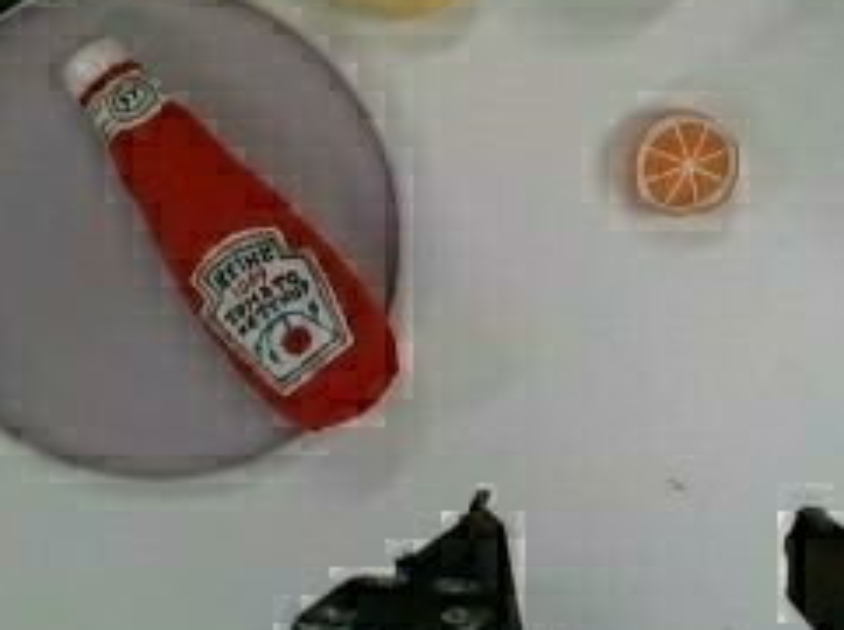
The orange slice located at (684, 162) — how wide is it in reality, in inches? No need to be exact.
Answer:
about 2 in
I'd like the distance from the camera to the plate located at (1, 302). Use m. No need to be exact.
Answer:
about 0.53 m
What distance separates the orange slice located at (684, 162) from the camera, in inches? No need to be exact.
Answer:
about 21 in
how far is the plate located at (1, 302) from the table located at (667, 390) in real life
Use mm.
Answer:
about 333 mm
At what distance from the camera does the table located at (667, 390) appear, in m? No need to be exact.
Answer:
about 0.55 m
